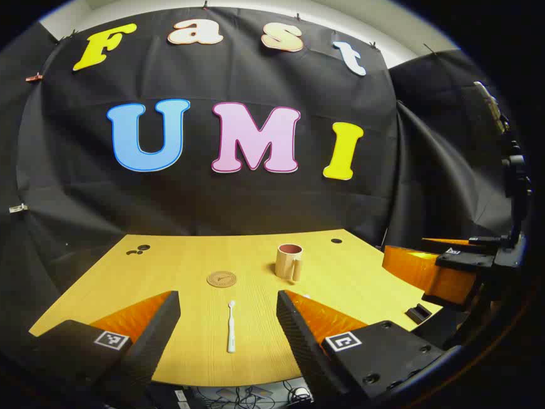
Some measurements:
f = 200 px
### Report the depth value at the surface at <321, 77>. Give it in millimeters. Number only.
712

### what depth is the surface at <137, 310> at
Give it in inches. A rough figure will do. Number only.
4

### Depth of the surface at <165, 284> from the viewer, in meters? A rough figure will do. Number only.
0.45

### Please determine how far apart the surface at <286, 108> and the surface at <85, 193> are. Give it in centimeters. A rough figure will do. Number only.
93

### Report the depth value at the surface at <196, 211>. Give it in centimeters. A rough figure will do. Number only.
78

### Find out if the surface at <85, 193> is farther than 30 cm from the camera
Yes

